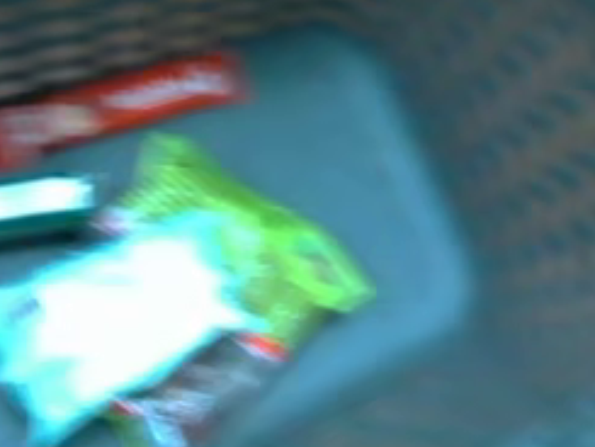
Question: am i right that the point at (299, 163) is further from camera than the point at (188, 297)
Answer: Yes.

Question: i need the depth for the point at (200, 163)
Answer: 456 mm.

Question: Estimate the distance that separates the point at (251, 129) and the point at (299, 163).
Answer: 37 mm.

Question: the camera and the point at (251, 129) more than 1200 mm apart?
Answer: No.

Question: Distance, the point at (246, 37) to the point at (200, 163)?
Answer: 93 mm.

